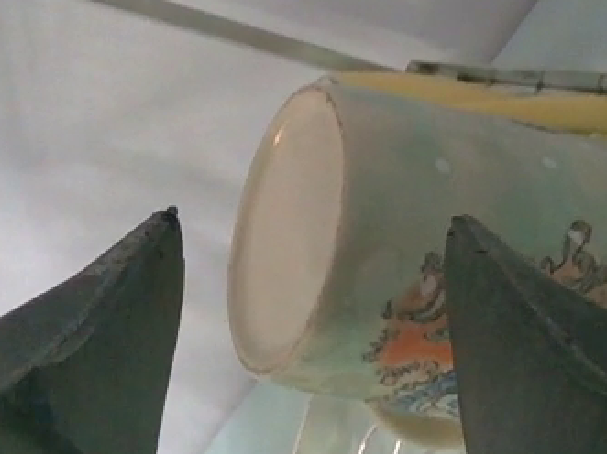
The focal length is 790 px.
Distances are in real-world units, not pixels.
> how far apart the spot at (26, 0) and the spot at (147, 103)
93 millimeters
> Measure how far the spot at (237, 134) and the spot at (219, 33) are from each other.
76 millimeters
> So is the spot at (321, 105) further from the camera than 80 millimeters, would you say?
yes
